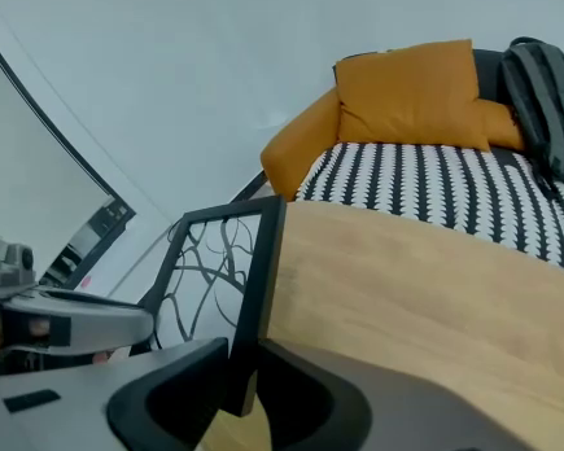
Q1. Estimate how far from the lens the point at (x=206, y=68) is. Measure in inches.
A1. 35.2 in

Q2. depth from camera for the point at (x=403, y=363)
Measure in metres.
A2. 0.191 m

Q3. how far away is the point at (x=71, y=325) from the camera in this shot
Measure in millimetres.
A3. 60 mm

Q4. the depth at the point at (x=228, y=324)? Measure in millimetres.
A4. 112 mm

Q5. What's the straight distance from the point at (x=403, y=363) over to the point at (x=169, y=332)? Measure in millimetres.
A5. 260 mm

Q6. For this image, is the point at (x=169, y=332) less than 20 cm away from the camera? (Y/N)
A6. Y

